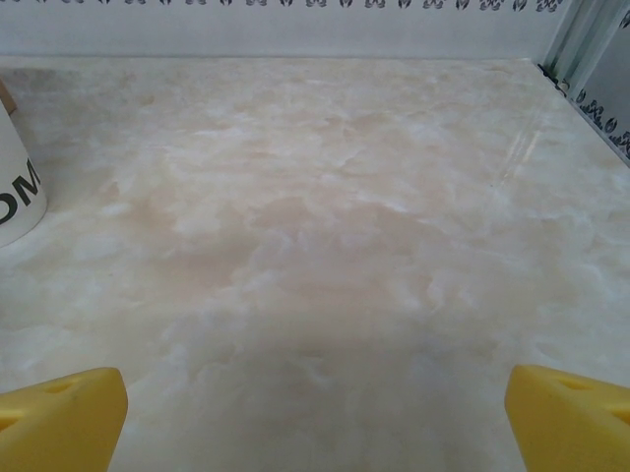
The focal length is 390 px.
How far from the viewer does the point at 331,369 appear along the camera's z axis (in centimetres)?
17.6

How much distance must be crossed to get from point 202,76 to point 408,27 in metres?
0.222

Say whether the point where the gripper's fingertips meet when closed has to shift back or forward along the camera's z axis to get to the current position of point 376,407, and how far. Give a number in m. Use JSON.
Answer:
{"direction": "forward", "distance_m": 0.071}

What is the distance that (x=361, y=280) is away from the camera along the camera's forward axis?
208mm

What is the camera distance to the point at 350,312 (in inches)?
7.69

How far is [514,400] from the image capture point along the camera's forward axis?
92mm

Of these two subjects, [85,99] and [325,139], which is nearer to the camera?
[325,139]

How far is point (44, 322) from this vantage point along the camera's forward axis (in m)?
0.187

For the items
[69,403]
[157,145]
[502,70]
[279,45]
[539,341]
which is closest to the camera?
[69,403]

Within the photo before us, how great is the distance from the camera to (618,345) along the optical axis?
187mm

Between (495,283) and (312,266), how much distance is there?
0.328 feet

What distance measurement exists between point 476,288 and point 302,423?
0.377ft

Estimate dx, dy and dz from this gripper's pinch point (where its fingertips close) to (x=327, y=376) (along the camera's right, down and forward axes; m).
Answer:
(0.005, 0.026, 0.080)

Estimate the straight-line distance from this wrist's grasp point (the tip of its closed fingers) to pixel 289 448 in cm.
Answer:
7.7

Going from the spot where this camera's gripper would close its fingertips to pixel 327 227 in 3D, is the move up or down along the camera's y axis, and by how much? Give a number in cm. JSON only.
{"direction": "up", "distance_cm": 4.3}

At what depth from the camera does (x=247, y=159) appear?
0.901 ft

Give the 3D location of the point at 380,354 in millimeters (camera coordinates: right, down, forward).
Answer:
(31, 54, 181)

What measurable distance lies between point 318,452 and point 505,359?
0.318 feet

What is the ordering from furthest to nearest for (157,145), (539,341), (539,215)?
(157,145) → (539,215) → (539,341)

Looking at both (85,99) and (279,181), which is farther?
(85,99)

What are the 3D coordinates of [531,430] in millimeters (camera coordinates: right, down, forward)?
(48, 42, 85)

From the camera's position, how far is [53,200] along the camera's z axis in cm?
24.2

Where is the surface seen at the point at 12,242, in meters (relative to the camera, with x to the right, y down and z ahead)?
(-0.173, 0.001, 0.218)

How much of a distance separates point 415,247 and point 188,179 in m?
0.154

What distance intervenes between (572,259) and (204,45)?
1.292 feet

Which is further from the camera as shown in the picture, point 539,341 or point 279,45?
point 279,45

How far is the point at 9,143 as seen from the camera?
199 mm
